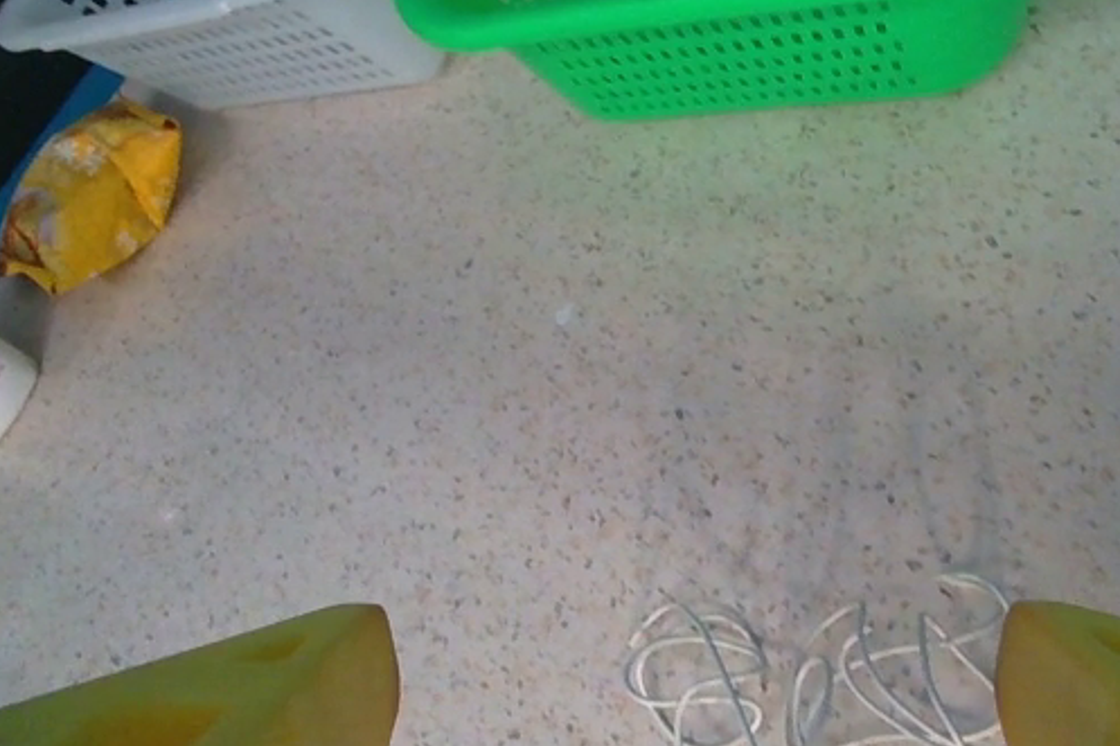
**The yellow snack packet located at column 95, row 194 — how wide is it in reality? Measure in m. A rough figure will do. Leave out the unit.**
0.08

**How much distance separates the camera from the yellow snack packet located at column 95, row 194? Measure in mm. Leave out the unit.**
476

